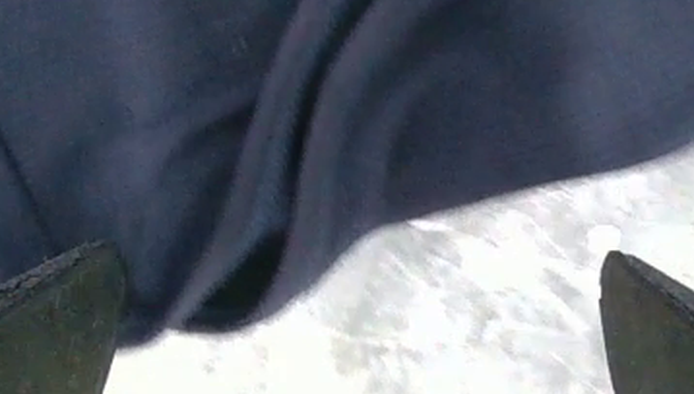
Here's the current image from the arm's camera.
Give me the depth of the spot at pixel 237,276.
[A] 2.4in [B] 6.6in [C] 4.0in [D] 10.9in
[B] 6.6in
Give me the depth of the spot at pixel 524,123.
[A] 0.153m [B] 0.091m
[A] 0.153m
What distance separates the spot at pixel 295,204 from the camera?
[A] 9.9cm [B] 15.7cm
[B] 15.7cm
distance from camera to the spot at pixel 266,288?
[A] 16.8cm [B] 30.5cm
[A] 16.8cm
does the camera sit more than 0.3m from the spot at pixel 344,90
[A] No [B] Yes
[A] No
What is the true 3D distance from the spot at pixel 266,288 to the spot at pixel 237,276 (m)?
0.006m
